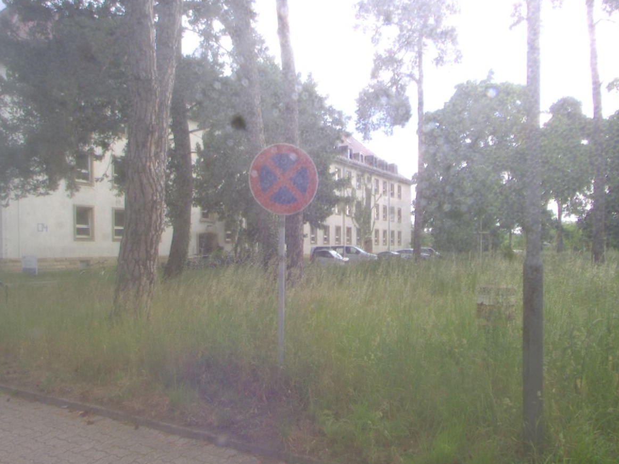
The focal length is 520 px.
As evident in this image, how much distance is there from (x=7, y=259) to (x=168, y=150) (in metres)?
26.5

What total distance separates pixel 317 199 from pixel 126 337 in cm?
259

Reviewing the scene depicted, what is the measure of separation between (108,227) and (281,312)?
1271 inches

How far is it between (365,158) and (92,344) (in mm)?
71975

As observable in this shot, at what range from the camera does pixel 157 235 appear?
7.10 meters

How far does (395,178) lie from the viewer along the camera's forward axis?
7935 centimetres

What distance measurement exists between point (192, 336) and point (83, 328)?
1551 mm

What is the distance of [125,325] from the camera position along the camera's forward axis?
19.2ft

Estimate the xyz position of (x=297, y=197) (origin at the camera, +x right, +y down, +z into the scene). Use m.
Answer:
(-0.10, -0.28, 4.47)

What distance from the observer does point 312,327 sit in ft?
16.5

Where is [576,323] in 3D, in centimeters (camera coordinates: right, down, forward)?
(216, 72, 427)

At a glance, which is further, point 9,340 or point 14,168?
point 14,168

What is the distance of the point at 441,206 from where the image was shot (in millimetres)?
45642

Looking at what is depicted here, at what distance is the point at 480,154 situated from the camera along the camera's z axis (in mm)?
45912

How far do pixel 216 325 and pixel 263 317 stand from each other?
2.84ft

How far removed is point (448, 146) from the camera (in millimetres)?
48023

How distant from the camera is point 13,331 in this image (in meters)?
6.30

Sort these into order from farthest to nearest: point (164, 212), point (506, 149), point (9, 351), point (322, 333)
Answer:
point (506, 149) → point (164, 212) → point (9, 351) → point (322, 333)

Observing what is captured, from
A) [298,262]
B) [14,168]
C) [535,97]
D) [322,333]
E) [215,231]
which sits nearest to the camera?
[535,97]

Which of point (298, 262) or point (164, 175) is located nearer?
point (164, 175)

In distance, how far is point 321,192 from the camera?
451 centimetres

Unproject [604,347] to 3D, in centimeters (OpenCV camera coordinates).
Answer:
(220, 83, 392)

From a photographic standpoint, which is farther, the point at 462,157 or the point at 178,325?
the point at 462,157
